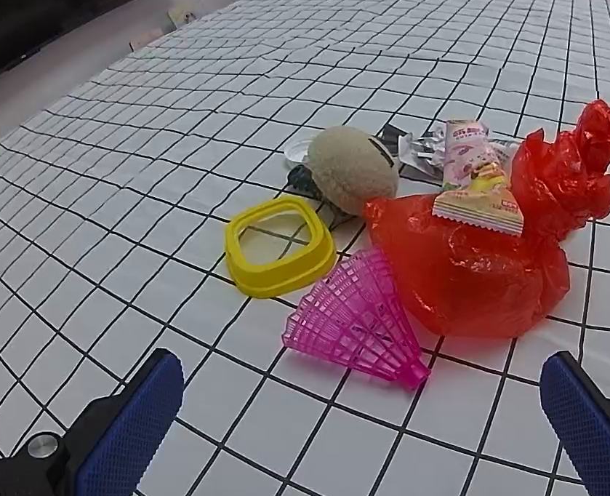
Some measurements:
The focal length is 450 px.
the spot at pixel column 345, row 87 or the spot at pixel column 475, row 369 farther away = The spot at pixel column 345, row 87.
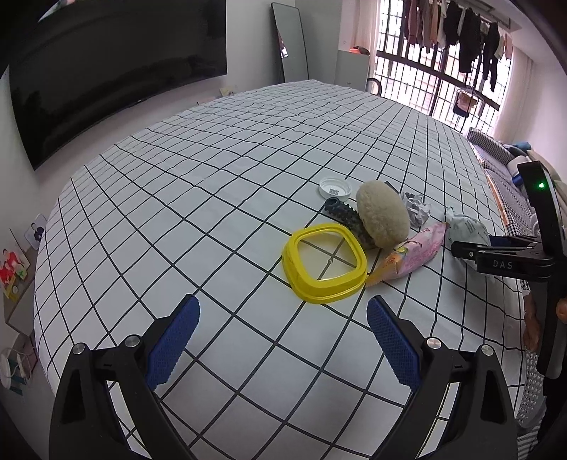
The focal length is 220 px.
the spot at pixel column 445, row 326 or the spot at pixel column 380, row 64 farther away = The spot at pixel column 380, row 64.
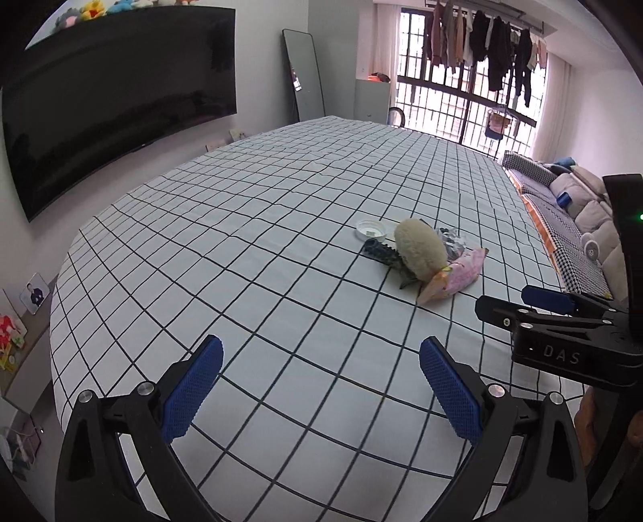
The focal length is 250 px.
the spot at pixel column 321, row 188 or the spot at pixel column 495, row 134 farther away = The spot at pixel column 495, row 134.
